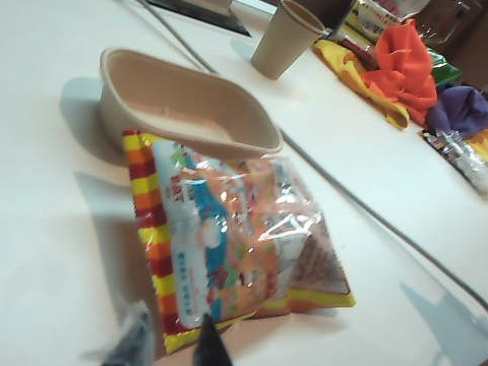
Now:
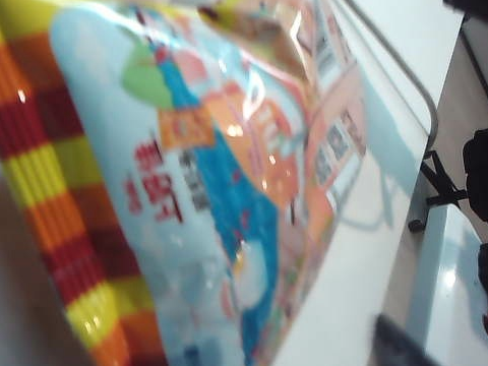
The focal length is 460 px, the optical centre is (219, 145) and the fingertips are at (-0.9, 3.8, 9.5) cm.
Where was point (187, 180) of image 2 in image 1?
[187, 189]
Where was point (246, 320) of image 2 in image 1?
[208, 253]
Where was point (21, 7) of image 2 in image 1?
[146, 139]
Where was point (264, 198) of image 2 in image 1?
[221, 205]
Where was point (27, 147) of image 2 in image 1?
[140, 177]
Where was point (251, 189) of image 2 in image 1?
[215, 200]
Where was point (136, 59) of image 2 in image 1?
[177, 153]
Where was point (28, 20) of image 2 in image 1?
[147, 142]
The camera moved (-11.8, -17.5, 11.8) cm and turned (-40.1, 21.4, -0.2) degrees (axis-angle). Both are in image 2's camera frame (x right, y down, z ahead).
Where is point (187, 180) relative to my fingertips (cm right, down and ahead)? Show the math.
In image 1: (187, 189)
Lens distortion: small
Without the rotation = (187, 189) rotated by (40.1, -21.4, 0.2) degrees = (-37, -196)
Shift in y = -196 - 180 = -376 px
Pixels from centre = -196 - 145 = -341 px
Depth = (focal length × move down - pixels from centre × move ahead) / shift = (460 × (-17.5) - (-341) × 11.8) / (-376) = (-8050 - (-4023.8)) / (-376) = -4026.2 / (-376) = 10.7 cm
Right of the camera = (x - centre x) × depth / focal length = (187 - 219) × 10.7 / 460 = -0.7 cm
Down from the camera = (y - centre y) × depth / focal length = (180 - 145) × 10.7 / 460 = 0.8 cm
From the fingertips = (right, down, depth) - fingertips = (-0.7, 0.8, 10.7) - (-0.9, 3.8, 9.5) = (0.2, -3.0, 1.2) cm
Between the fingers? no
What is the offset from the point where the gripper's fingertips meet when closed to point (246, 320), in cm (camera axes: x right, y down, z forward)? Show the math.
In image 1: (208, 253)
Lens distortion: small
Without the rotation = (208, 253) rotated by (40.1, -21.4, 0.2) degrees = (8, -99)
Shift in y = -99 - 320 = -419 px
Pixels from centre = -99 - 145 = -244 px
Depth = (focal length × move down - pixels from centre × move ahead) / shift = (460 × (-17.5) - (-244) × 11.8) / (-419) = (-8050 - (-2879.2)) / (-419) = -5170.8 / (-419) = 12.3 cm
Right of the camera = (x - centre x) × depth / focal length = (246 - 219) × 12.3 / 460 = 0.7 cm
Down from the camera = (y - centre y) × depth / focal length = (320 - 145) × 12.3 / 460 = 4.7 cm
From the fingertips = (right, down, depth) - fingertips = (0.7, 4.7, 12.3) - (-0.9, 3.8, 9.5) = (1.6, 0.9, 2.8) cm
Between the fingers? no
